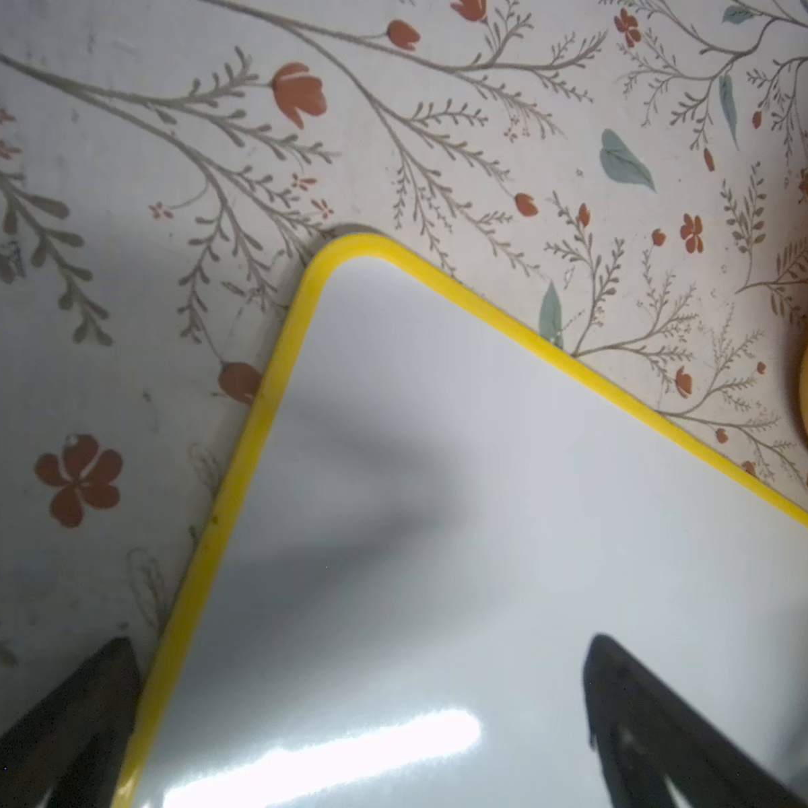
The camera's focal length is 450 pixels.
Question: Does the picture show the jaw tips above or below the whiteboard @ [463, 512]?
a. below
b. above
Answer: a

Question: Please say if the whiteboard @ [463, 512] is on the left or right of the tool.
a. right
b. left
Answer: a

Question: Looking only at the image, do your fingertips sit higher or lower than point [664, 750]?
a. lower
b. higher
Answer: b

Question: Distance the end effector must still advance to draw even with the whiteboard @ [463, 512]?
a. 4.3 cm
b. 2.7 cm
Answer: a

